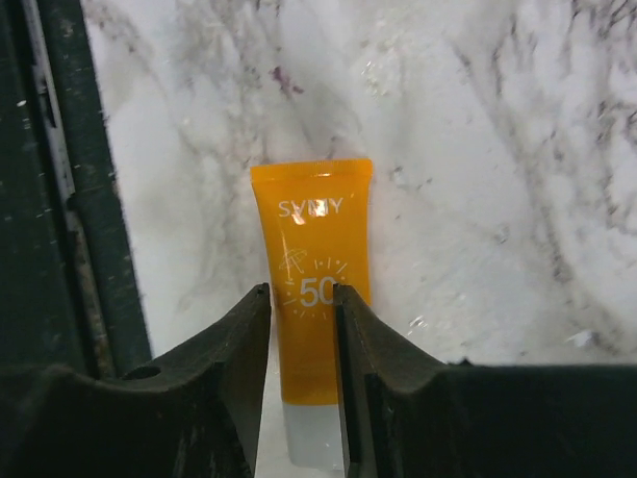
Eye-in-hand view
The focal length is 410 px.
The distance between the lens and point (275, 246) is 0.141m.
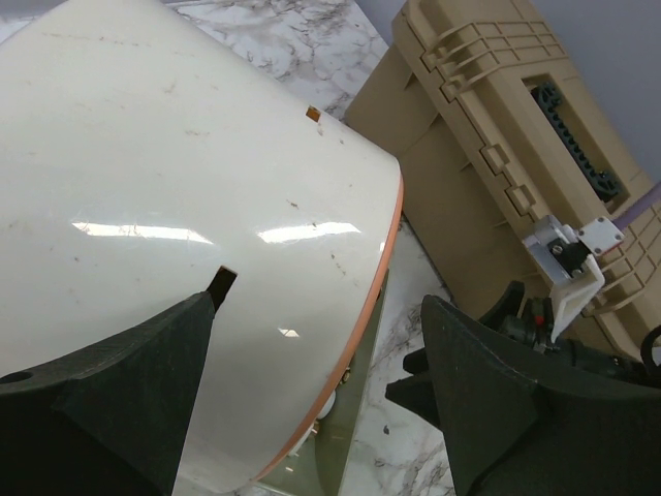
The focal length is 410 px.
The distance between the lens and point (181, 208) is 0.151m.
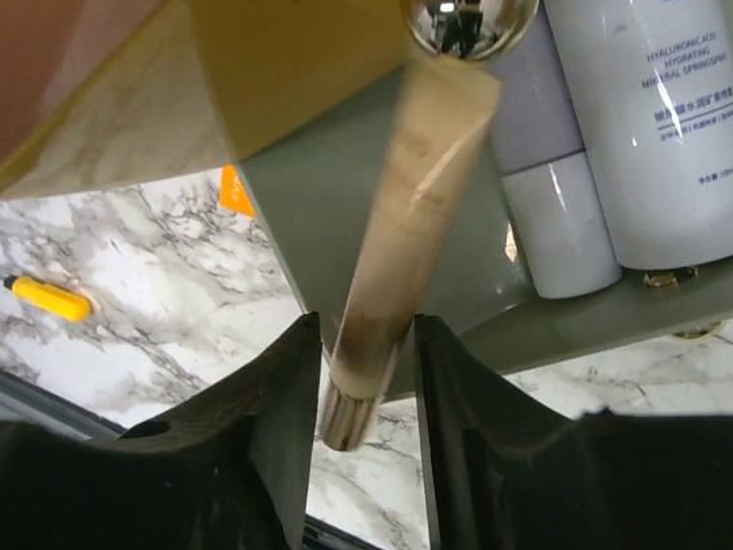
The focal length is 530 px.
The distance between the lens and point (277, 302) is 0.323m.
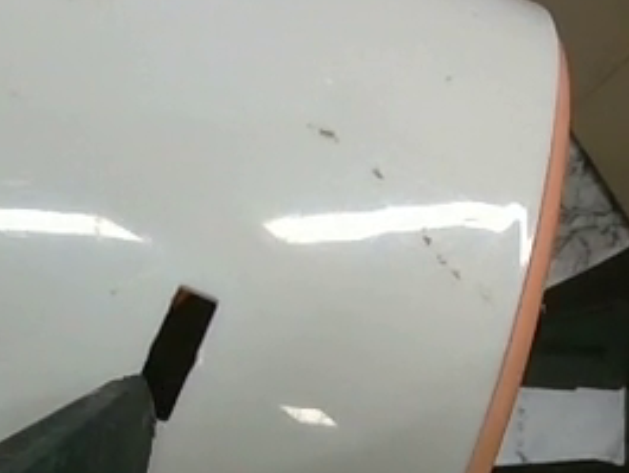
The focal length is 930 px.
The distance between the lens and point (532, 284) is 0.176m.
